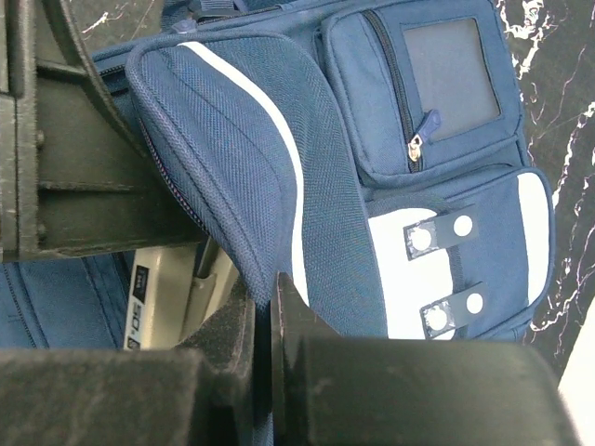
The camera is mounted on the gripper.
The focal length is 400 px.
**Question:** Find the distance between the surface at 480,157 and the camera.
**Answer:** The surface at 480,157 has a depth from the camera of 11.9 in.

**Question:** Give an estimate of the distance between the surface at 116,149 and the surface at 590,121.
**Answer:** The segment joining the surface at 116,149 and the surface at 590,121 has a length of 22.0 in.

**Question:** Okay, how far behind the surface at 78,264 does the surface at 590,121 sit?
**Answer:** The front-to-back separation from the surface at 78,264 back to the surface at 590,121 is 11.3 in.

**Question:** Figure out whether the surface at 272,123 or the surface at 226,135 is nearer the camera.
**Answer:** Of the surface at 226,135 and the surface at 272,123, the camera is closer to the surface at 226,135.

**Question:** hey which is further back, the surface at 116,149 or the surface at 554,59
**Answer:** Of the surface at 116,149 and the surface at 554,59, the camera is farther from the surface at 554,59.

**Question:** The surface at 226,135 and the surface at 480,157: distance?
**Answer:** The direct distance between the surface at 226,135 and the surface at 480,157 works out to 9.0 in.

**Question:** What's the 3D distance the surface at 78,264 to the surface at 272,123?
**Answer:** From the surface at 78,264 to the surface at 272,123 it is 5.6 in.

